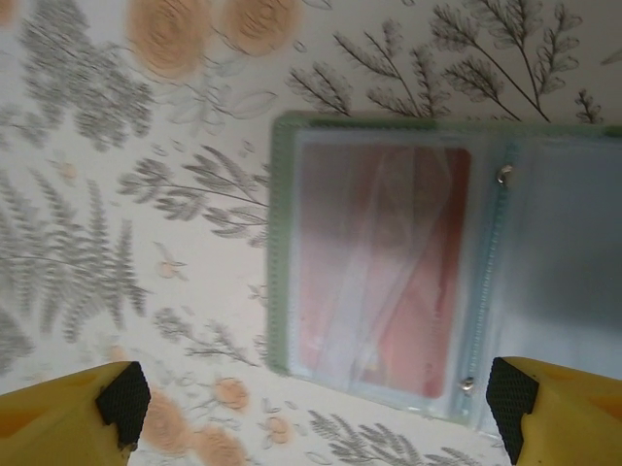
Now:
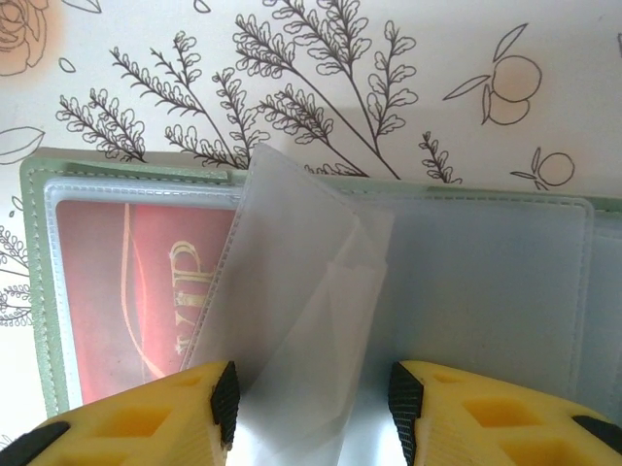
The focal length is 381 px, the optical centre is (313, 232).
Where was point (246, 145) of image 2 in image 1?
[430, 102]
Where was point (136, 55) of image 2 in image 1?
[353, 38]
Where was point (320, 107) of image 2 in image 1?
[494, 73]
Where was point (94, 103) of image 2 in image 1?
[317, 73]
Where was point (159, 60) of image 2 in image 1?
[371, 41]
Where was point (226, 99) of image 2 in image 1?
[419, 68]
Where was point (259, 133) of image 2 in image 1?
[442, 94]
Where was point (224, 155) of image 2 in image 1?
[412, 111]
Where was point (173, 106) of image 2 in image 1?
[377, 74]
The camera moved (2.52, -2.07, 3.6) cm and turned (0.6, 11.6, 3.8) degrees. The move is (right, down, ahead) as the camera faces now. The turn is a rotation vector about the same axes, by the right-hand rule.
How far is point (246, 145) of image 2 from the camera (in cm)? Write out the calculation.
In image 1: (430, 102)
Lens distortion: small
Without the rotation = (430, 102) rotated by (-0.6, -11.6, -3.8) degrees = (341, 107)
Disparity in x = 341 - 246 = 95 px
Pixels from centre = 341 - 313 = 28 px
Depth = (focal length · move right - pixels from centre · move ahead) / disparity = (381 · 2.52 - 28 · 3.6) / 95 = (960.12 - 100.8) / 95 = 859.32 / 95 = 9.0 cm
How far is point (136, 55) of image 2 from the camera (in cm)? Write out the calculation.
In image 1: (353, 38)
Lens distortion: small
Without the rotation = (353, 38) rotated by (-0.6, -11.6, -3.8) degrees = (263, 43)
Disparity in x = 263 - 136 = 127 px
Pixels from centre = 263 - 313 = -50 px
Depth = (focal length · move right - pixels from centre · move ahead) / disparity = (381 · 2.52 - (-50) · 3.6) / 127 = (960.12 - (-180)) / 127 = 1140.12 / 127 = 9.0 cm
